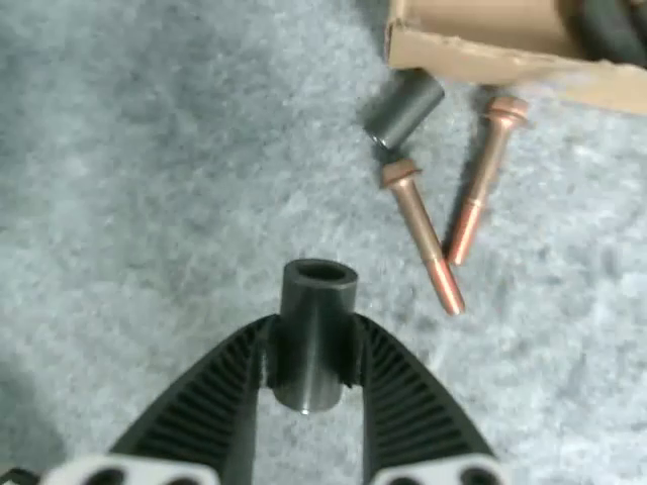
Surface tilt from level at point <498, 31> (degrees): 0 degrees
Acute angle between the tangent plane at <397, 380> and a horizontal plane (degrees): 72 degrees
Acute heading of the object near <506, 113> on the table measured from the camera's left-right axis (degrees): 70 degrees
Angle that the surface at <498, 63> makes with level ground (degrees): 87 degrees
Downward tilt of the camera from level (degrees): 82 degrees
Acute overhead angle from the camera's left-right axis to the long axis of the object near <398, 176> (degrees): 64 degrees
